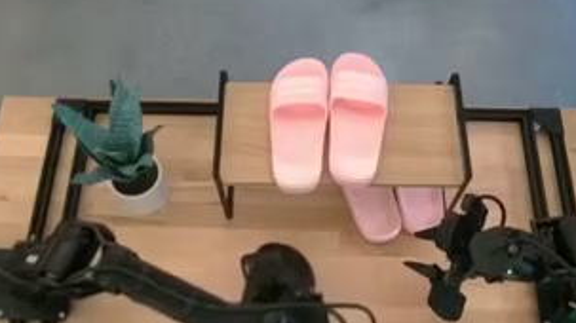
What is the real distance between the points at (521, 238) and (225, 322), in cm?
36.7
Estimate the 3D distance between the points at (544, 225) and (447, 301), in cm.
16.2
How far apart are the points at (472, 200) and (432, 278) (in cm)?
13.1
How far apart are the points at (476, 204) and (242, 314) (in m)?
0.40
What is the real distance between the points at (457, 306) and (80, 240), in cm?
51.0
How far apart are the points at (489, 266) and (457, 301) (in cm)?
12.1
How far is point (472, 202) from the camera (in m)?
0.89
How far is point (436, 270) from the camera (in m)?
0.87
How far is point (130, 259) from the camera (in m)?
0.67
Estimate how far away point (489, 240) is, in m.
0.75
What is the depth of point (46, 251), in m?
0.70
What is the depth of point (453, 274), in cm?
86.9
